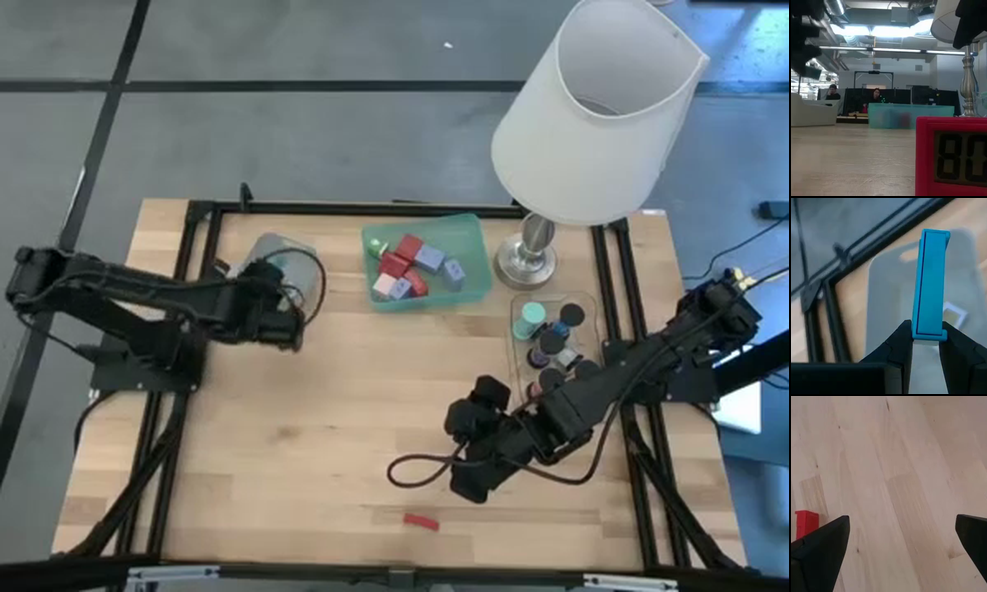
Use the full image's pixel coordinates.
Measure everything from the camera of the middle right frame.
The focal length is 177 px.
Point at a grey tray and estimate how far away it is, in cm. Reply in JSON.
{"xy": [895, 284], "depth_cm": 28.5}
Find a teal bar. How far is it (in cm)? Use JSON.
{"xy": [930, 279], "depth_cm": 8.9}
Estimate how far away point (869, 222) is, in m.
1.81
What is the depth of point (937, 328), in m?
0.08
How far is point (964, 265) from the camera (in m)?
0.26
